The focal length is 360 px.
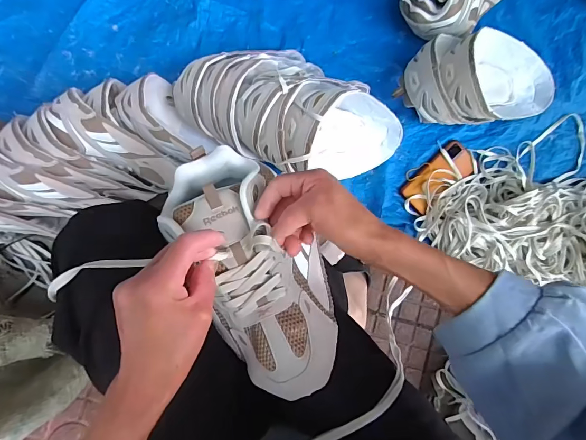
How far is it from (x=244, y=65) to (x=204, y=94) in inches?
3.31

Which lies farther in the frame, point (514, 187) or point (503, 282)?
point (514, 187)

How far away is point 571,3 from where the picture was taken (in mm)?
751

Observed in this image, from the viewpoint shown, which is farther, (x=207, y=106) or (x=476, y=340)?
(x=207, y=106)

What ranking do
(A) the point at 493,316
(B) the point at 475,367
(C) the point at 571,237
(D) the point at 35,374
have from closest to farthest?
(A) the point at 493,316 → (B) the point at 475,367 → (D) the point at 35,374 → (C) the point at 571,237

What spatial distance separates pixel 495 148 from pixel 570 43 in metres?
0.277

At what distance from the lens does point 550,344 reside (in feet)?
0.851

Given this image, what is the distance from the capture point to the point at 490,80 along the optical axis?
0.705 metres

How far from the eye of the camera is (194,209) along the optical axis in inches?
13.09

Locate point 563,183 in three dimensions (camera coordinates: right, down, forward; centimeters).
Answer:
(55.0, -7.4, 72.5)

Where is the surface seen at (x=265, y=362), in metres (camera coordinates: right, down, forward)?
(-0.025, 0.129, 0.322)

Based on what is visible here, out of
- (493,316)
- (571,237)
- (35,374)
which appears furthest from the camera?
(571,237)

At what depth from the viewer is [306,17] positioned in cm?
75.2

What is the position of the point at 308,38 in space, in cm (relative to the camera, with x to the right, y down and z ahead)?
(3.1, -37.9, 74.5)

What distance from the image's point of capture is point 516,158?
2.401ft

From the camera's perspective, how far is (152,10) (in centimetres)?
73.6

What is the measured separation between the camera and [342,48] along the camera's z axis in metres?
0.746

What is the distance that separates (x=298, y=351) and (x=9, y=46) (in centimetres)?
81.8

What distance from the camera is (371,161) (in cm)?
72.0

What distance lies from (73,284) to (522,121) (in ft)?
2.724

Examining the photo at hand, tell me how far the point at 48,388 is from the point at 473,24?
961 millimetres

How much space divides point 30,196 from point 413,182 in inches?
26.92

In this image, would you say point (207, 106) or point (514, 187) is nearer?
point (207, 106)
